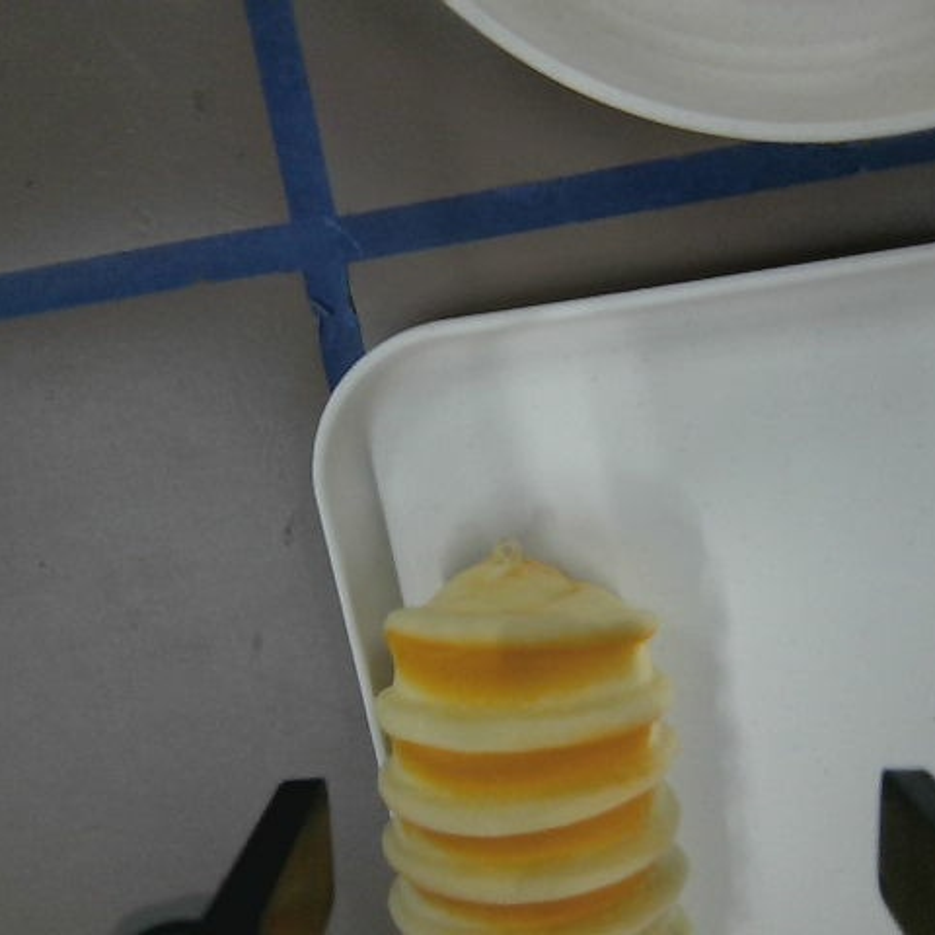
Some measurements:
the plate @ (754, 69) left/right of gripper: Right.
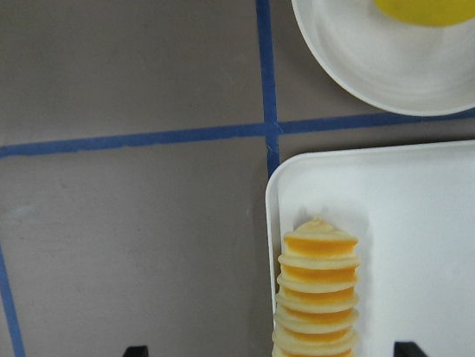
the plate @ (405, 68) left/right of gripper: Right.
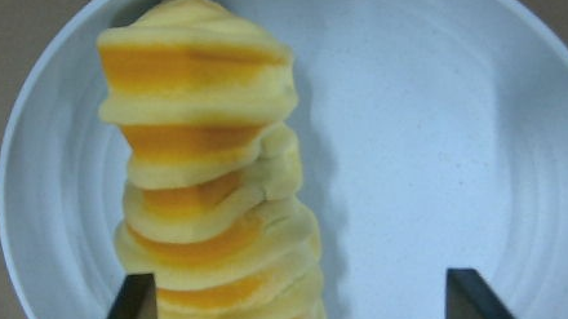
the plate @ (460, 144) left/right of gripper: Right.
